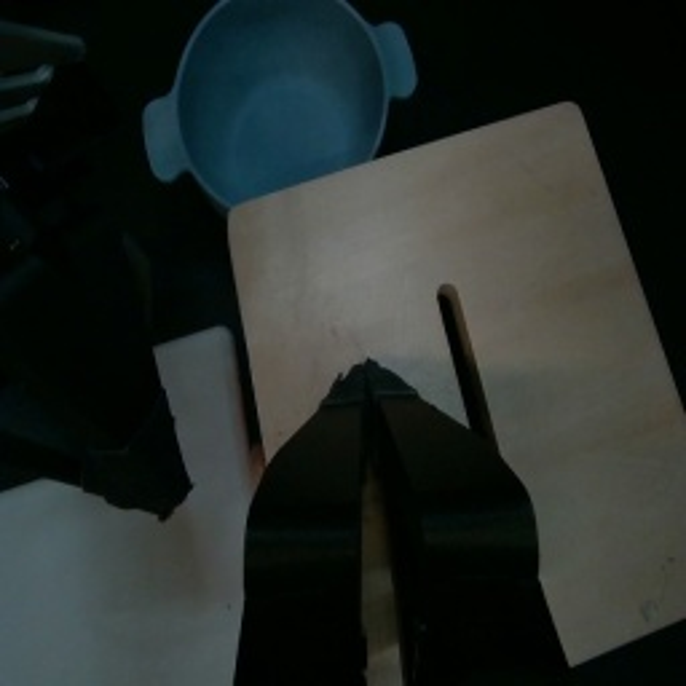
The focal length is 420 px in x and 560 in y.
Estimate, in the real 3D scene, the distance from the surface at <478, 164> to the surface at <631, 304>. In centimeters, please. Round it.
7
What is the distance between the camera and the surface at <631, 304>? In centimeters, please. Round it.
15
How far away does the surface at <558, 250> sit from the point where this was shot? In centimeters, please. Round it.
16
